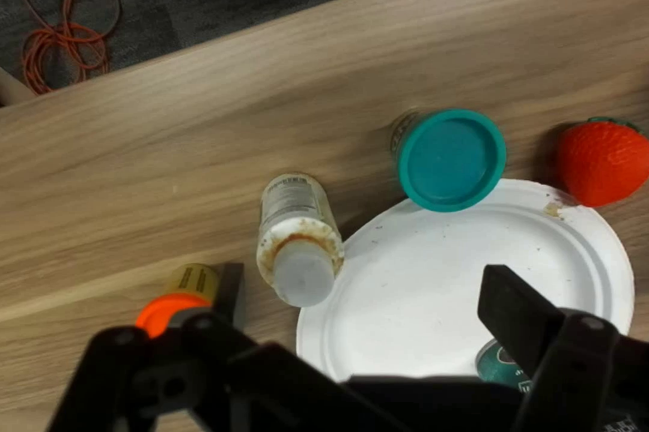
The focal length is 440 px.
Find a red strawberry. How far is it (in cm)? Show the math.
Pixel: (607, 162)
Edges: (586, 122), (621, 200)
Size in pixels = √((621 − 586)² + (200 − 122)²) = 85 px
Physical size ≈ 4.5 cm
Distance = focal length × physical size / size in pixels = 440 × 4.5 / 85 = 23.3 cm
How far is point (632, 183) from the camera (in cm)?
22.9
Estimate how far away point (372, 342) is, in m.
0.313
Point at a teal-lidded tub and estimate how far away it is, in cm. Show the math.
Pixel: (452, 159)
Edges: (394, 163), (505, 157)
Size in pixels = √((505 − 394)² + (163 − 157)²) = 111 px
Physical size ≈ 5.1 cm
Distance = focal length × physical size / size in pixels = 440 × 5.1 / 111 = 20.2 cm
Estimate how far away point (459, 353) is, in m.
0.317
